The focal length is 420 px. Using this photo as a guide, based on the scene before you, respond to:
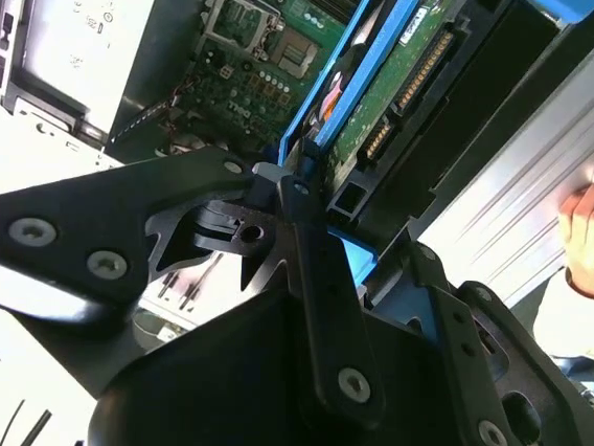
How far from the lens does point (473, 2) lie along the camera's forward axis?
0.094 metres

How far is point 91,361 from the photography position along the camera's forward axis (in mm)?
65

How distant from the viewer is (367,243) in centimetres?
12.9

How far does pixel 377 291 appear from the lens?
0.129 m

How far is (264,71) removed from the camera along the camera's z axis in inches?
17.04

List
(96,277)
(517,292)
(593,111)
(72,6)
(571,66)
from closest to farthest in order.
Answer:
(96,277) → (571,66) → (72,6) → (593,111) → (517,292)

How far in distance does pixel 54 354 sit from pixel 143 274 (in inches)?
0.68

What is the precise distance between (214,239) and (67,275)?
1.85 inches

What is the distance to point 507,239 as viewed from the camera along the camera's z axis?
0.520 metres

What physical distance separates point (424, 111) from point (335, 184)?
0.108 feet

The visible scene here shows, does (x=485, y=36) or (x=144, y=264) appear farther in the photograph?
(x=485, y=36)

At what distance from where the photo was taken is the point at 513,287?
0.558 meters

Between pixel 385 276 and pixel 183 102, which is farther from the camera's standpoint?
pixel 183 102

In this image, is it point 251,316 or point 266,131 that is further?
point 266,131

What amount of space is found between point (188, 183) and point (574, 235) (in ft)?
1.639

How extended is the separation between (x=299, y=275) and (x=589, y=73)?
0.468 m

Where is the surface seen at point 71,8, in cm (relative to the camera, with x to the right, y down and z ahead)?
(-16.1, -15.3, 29.3)

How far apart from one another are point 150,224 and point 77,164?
304 millimetres

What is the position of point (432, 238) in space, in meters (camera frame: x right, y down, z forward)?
(0.177, 0.020, 0.535)

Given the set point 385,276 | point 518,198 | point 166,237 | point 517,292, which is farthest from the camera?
point 517,292

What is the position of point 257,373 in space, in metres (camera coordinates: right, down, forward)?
(-0.006, 0.025, 0.068)

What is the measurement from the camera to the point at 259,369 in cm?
6.9

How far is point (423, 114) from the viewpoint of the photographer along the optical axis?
0.108 m
